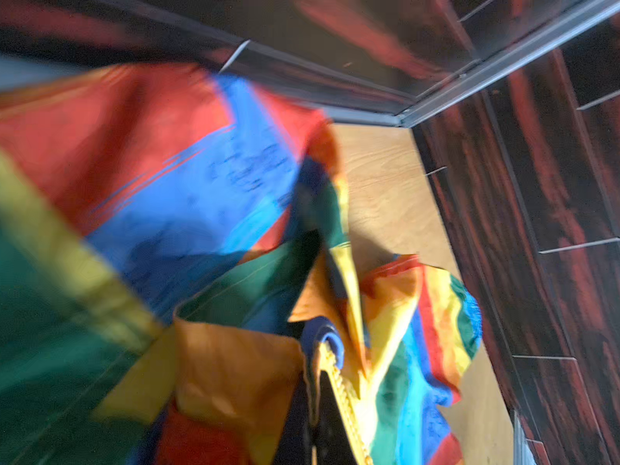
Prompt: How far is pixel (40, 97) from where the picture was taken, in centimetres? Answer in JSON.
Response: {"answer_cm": 10.4}

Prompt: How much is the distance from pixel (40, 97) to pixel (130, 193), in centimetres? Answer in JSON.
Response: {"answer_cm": 4.8}

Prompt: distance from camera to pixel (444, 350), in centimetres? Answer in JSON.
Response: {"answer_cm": 44.7}

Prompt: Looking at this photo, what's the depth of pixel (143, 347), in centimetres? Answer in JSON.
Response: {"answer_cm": 12.8}

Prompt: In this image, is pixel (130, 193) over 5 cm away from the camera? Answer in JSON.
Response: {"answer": true}

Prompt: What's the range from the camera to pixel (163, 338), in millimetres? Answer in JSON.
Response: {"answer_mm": 133}

